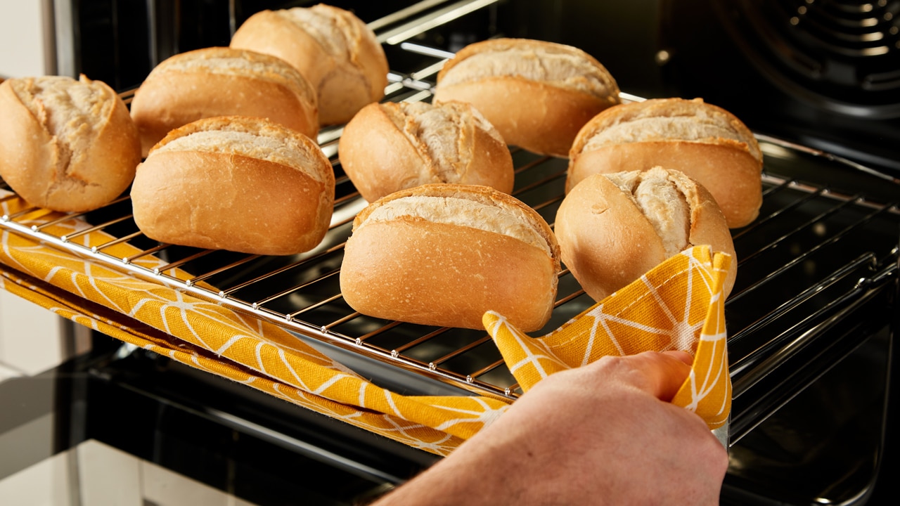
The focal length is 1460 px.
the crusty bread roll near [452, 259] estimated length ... 10.0 centimetres
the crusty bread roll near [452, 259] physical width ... 6.6 centimetres
